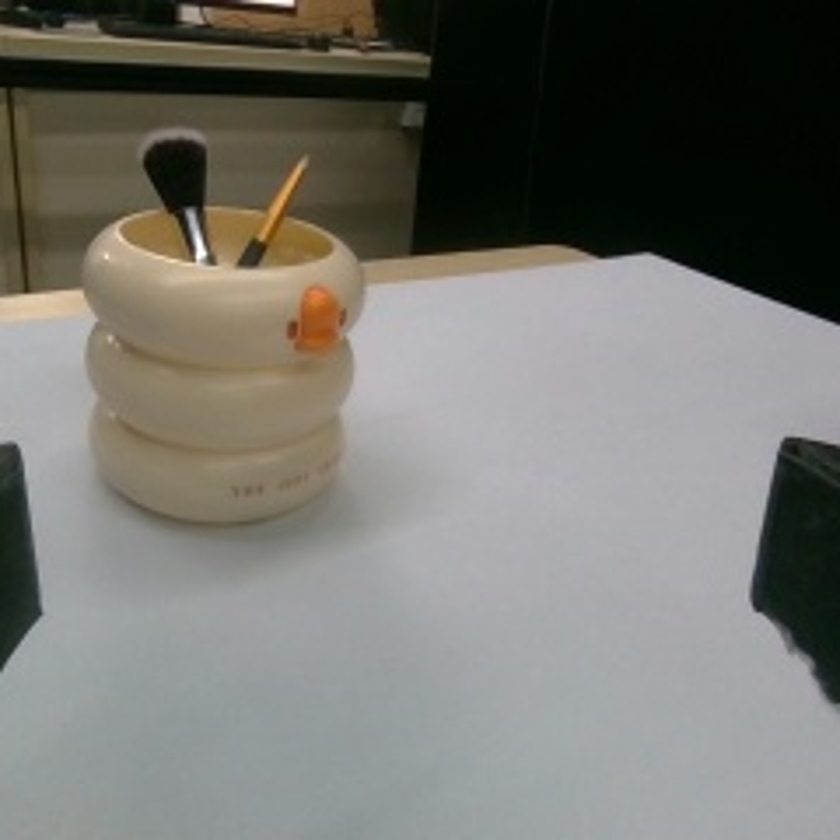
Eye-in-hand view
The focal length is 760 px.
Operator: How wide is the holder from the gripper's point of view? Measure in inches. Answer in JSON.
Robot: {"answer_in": 3.7}
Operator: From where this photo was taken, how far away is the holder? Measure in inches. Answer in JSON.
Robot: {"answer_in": 9.8}
